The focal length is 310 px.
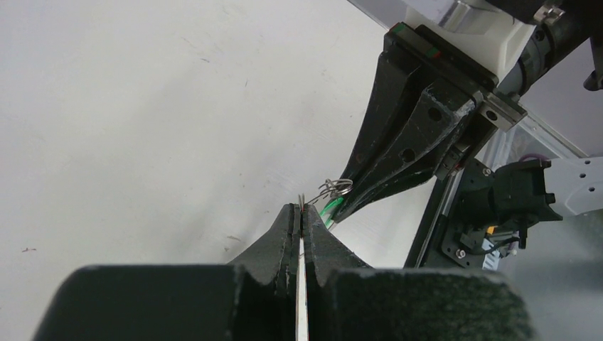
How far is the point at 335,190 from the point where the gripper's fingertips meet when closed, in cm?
7.0

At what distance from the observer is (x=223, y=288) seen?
3.2 cm

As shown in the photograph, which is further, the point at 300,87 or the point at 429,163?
the point at 300,87

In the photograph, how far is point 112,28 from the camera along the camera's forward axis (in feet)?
1.41

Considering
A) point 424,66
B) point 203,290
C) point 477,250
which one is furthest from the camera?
point 477,250

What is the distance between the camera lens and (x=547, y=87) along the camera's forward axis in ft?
1.94

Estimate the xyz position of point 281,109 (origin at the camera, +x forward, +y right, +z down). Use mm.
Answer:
(472, -37, -95)

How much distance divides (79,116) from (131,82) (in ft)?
0.25

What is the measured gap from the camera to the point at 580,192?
0.36 m

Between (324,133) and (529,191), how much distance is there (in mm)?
288

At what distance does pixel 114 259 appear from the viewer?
34.7cm

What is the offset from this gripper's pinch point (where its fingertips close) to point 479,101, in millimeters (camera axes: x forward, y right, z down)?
(0, 87, -53)

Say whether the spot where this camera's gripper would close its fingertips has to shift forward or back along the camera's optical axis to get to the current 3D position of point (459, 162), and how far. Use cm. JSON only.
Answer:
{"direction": "forward", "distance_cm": 5.6}

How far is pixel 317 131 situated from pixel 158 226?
10.21 inches

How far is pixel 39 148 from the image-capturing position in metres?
0.36

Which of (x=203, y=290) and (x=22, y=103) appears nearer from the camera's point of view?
(x=203, y=290)

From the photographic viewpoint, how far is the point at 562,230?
0.58 metres

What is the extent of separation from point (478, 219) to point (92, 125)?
565mm

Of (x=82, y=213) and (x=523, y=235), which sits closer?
(x=82, y=213)

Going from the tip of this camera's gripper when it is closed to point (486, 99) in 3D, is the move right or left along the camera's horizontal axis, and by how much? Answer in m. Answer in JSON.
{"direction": "right", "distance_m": 0.091}

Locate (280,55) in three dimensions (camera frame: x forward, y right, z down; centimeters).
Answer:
(50.3, -4.1, -19.1)

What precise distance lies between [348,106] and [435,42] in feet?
1.18

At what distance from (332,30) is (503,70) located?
0.46 m

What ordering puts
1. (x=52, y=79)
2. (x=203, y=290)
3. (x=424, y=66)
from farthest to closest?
(x=52, y=79), (x=424, y=66), (x=203, y=290)

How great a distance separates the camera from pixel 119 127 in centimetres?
39.2

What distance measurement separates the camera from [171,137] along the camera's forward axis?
409 millimetres

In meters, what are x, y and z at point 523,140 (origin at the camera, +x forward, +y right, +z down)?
(0.616, 0.439, -0.065)
